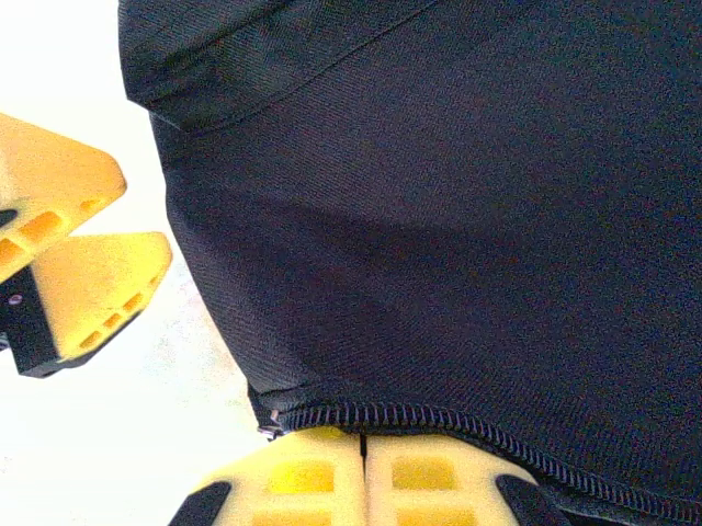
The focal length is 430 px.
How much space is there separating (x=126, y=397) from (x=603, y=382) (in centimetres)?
24.8

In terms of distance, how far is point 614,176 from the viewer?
0.176 meters

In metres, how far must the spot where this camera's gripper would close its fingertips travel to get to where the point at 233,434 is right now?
0.152

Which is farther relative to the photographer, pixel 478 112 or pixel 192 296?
pixel 192 296

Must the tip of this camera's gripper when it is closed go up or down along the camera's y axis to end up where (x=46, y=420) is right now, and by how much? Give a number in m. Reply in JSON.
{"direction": "down", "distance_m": 0.065}

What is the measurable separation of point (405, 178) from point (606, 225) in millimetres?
87

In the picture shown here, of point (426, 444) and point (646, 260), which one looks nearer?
point (426, 444)

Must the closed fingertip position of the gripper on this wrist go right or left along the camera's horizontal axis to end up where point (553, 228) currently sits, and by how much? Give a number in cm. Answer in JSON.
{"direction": "right", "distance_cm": 8.3}

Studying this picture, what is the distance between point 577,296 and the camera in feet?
0.560

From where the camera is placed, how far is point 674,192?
17.1 cm

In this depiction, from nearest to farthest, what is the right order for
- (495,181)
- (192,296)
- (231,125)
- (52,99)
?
1. (495,181)
2. (231,125)
3. (192,296)
4. (52,99)

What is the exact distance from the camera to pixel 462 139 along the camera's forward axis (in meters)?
0.191

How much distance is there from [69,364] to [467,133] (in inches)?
7.90

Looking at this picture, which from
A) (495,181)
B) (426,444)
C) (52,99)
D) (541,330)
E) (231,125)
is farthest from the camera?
(52,99)

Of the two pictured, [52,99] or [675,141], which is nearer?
[675,141]

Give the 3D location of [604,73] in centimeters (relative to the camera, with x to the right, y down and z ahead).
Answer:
(10.6, -8.1, 17.9)

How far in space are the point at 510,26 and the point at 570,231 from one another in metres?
0.098

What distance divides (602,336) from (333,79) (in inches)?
6.47

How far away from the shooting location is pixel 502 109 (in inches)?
7.42

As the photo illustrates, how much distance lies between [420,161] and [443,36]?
0.200 ft

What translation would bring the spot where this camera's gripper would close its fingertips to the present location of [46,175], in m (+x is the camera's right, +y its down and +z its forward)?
(-0.086, -0.061, 0.023)

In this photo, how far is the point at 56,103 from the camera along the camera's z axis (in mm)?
324

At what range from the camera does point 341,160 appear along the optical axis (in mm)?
203

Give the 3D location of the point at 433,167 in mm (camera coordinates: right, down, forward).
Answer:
(36, -44, 192)

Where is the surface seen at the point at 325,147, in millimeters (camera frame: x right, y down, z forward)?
(-14, -56, 205)

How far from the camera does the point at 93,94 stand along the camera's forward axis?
1.012ft

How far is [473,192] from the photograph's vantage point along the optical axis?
7.38 inches
